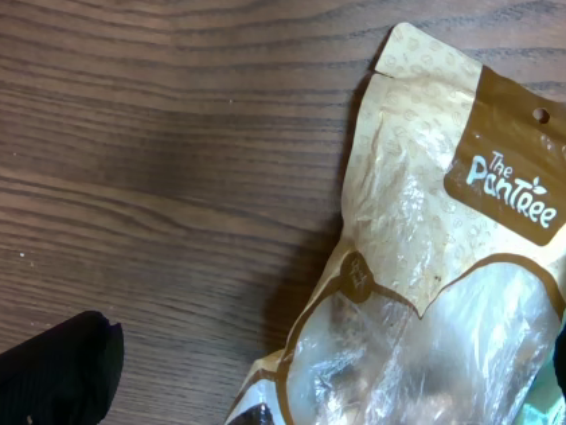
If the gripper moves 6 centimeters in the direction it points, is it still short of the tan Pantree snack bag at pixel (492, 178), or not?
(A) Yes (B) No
A

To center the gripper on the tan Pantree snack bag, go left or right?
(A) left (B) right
B

